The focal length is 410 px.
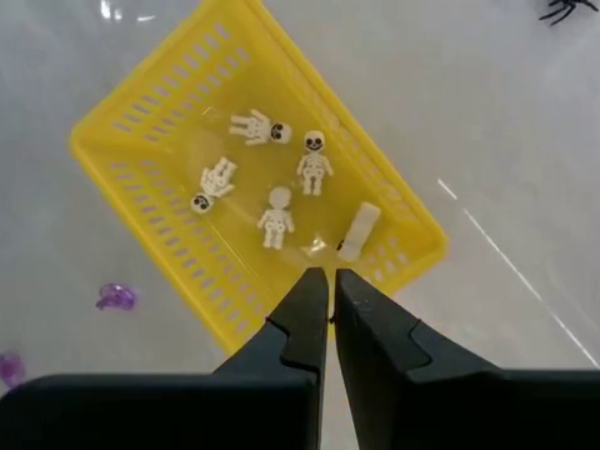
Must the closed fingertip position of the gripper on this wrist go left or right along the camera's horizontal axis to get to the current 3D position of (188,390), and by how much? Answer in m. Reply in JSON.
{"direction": "left", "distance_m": 0.020}

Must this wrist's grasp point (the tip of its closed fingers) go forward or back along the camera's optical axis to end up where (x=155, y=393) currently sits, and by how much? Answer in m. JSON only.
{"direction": "back", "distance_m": 0.075}

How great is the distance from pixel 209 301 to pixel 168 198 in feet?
0.217

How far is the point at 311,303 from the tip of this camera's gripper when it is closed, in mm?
27

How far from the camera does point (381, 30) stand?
0.220 meters

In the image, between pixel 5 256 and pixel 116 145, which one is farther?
pixel 5 256

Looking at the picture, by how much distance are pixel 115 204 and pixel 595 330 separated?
0.260 meters

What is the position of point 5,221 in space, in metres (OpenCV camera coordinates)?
(-0.195, -0.002, 0.266)

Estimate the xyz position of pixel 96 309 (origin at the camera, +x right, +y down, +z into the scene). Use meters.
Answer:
(-0.132, 0.055, 0.263)

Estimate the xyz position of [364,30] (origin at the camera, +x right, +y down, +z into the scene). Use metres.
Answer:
(0.035, -0.107, 0.221)

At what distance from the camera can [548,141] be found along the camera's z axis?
0.214 meters

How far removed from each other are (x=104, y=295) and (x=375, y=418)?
0.230m

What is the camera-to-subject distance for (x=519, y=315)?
226 mm

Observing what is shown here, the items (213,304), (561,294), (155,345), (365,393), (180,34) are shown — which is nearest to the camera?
(365,393)

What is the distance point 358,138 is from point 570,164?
0.126m

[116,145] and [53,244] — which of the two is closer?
[116,145]

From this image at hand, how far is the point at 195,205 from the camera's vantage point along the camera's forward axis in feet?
0.757

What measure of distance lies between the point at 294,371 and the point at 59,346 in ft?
0.895

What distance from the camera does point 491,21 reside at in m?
0.212

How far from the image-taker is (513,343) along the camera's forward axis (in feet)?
0.748

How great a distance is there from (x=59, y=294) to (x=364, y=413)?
0.254m

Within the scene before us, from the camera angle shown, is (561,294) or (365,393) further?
(561,294)

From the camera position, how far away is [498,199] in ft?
0.725

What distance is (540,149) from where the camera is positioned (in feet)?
0.705

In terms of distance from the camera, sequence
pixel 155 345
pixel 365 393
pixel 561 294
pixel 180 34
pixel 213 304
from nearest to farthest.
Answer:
pixel 365 393
pixel 180 34
pixel 213 304
pixel 561 294
pixel 155 345

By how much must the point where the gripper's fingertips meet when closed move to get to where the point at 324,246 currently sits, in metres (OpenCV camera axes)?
(0.004, -0.005, 0.122)

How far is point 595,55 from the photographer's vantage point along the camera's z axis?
20.6cm
